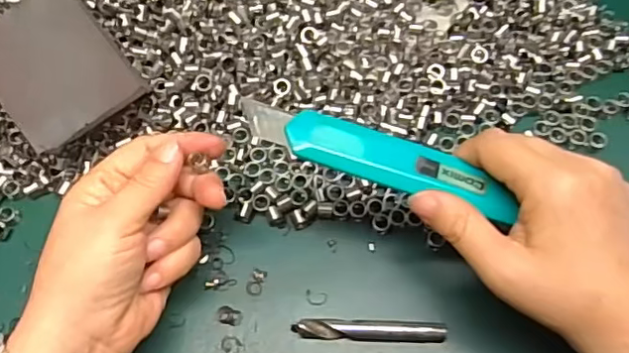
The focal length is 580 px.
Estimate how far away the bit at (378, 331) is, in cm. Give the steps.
Edges: (290, 327), (447, 333)
True span across the line of sight ≈ 8.3 cm
Span in pixels = √((447 - 290)² + (333 - 327)²) = 157 px
Distance from the camera = focal length × true span / span in pixels = 580 × 8.3 / 157 = 30.7 cm
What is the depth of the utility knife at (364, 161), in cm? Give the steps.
Edges: (242, 113), (517, 202)
True span across the line of sight ≈ 13.4 cm
Span in pixels = √((517 - 242)² + (202 - 113)²) = 289 px
Distance from the camera = focal length × true span / span in pixels = 580 × 13.4 / 289 = 26.9 cm
